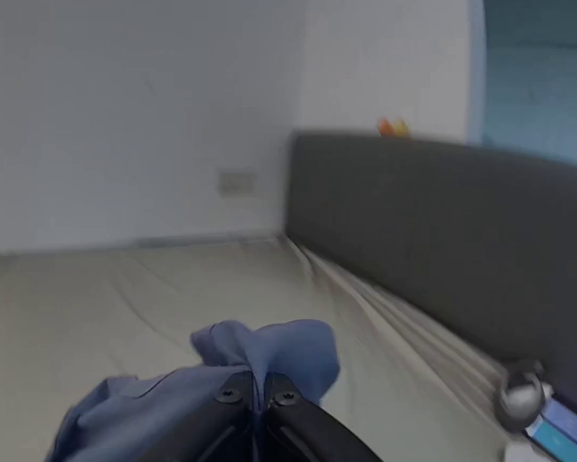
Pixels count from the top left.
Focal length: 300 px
point (495, 300) vs point (171, 100), which is further away
point (171, 100)
Which object, point (345, 369) or point (457, 182), has more distance to the camera?
point (457, 182)
Camera-to-point (418, 138) range in cm? No need to be exact.
around 76 centimeters
